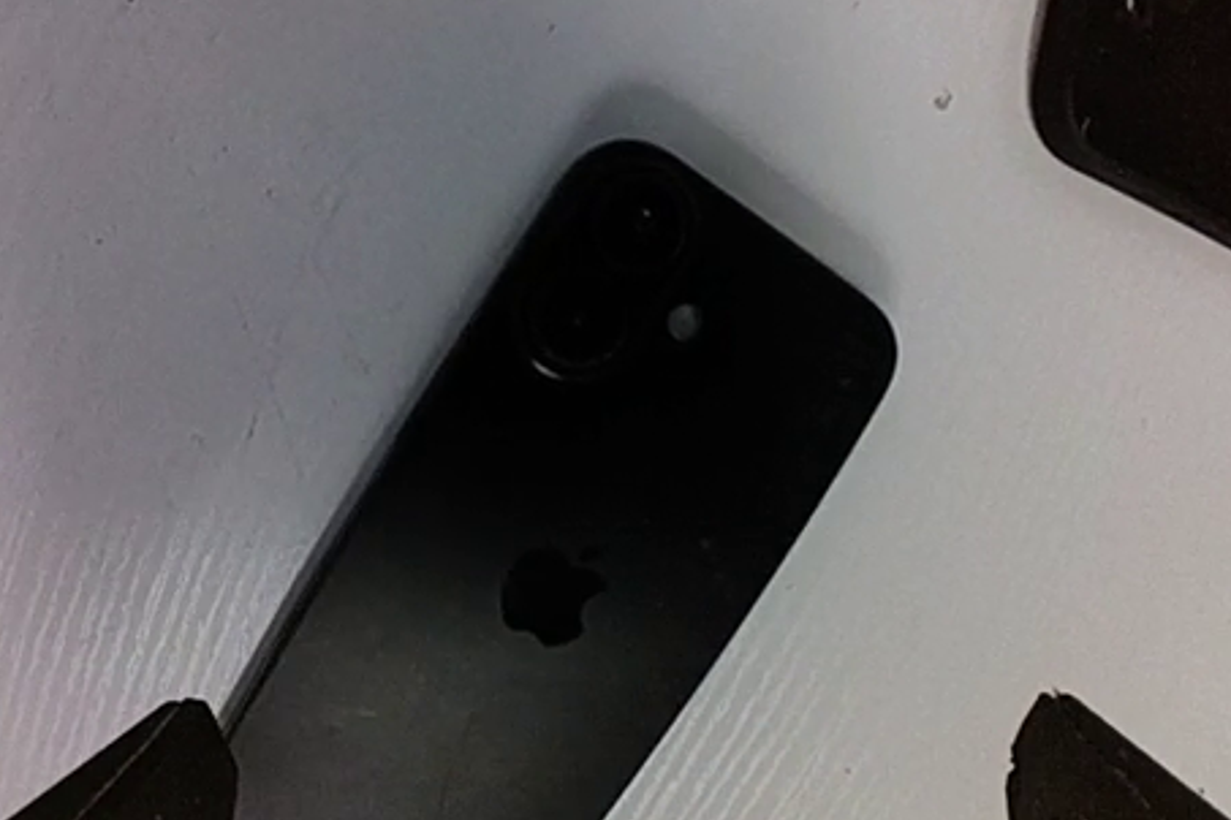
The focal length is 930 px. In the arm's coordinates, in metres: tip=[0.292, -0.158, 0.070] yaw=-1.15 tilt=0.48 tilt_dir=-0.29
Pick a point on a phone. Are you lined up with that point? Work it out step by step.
Phone: pixel (664, 378)
Where the gripper would land: (501, 574)
Offset right in the picture ~ 0.029 m
Offset up in the picture ~ 0.033 m
Picture right, in the arm's axes = (cos(yaw), sin(yaw)) = (cos(-1.15), sin(-1.15)) = (0.408, -0.913)
Picture up, in the arm's axes = (-sin(yaw), cos(yaw)) = (0.913, 0.408)
Move = offset right * picture right + offset up * picture up = 0.029 * (0.408, -0.913) + 0.033 * (0.913, 0.408) = (0.042, -0.013) m
New position = tip + move = (0.292, -0.158) + (0.042, -0.013) = (0.334, -0.171) m
Distance to move = sqrt(0.042**2 + (-0.013)**2) = 0.044 m
Lined up (within 0.02 m)? 0.044 >= 0.02, so no
